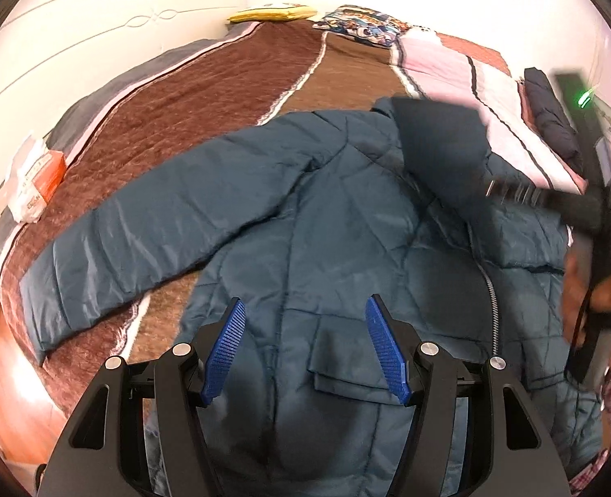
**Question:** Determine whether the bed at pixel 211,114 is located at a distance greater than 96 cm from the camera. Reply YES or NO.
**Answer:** NO

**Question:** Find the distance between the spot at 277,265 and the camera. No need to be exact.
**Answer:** 19 cm

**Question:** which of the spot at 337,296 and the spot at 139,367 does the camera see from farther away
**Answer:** the spot at 337,296

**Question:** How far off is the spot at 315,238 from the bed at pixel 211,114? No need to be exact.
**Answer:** 34 cm

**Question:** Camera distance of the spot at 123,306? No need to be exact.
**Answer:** 20 cm

